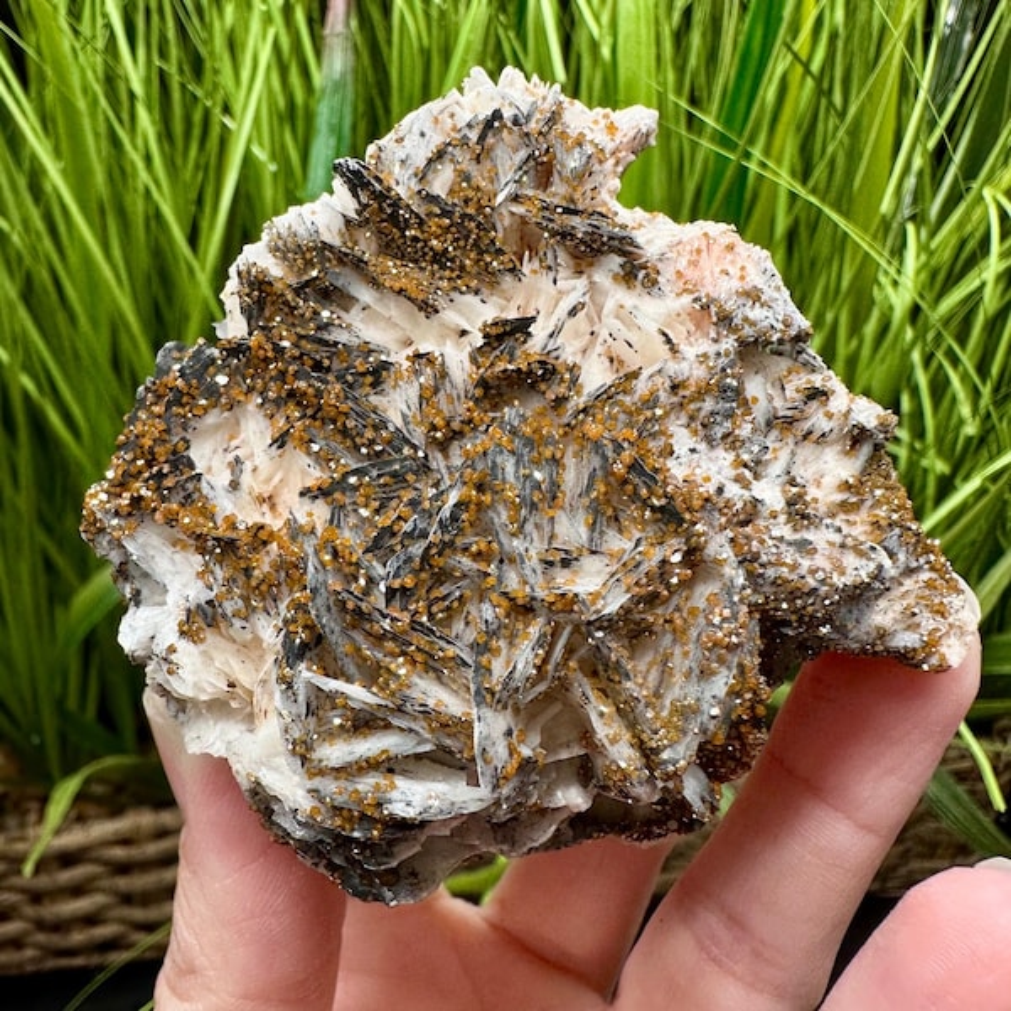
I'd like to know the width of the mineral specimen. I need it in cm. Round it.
Close to 8 centimeters.
